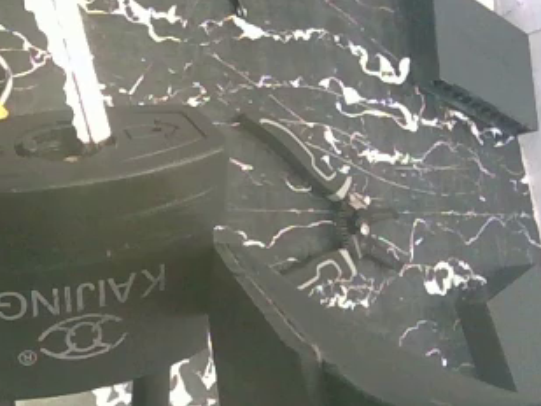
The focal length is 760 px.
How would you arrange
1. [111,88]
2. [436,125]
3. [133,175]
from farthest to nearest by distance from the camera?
[436,125] > [111,88] > [133,175]

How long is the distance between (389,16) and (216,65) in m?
0.223

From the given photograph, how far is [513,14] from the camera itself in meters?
0.797

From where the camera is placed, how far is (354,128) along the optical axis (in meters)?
0.593

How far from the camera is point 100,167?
121 millimetres

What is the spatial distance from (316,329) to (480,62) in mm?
648

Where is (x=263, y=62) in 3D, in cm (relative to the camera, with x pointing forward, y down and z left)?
(53.0, -9.7, 0.6)

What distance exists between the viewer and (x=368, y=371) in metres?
0.087

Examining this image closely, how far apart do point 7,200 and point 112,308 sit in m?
0.029

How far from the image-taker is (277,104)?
533mm

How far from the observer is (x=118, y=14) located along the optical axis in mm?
440

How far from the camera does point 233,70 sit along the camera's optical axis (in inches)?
19.94

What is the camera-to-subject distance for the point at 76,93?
0.127 meters

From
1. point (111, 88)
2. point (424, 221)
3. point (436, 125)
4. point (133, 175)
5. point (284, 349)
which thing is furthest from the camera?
point (436, 125)

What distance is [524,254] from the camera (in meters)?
0.742

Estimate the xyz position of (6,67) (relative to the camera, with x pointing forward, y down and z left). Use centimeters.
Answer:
(37.2, -7.0, 13.5)

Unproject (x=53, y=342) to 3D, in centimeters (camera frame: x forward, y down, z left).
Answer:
(13.0, 2.5, 3.8)

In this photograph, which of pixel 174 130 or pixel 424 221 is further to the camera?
pixel 424 221

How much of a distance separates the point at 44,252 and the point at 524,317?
595 millimetres

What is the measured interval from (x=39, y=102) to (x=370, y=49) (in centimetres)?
32.2

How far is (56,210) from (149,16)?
362 mm

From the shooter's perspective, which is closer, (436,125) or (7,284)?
(7,284)

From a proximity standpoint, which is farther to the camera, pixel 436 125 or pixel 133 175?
pixel 436 125
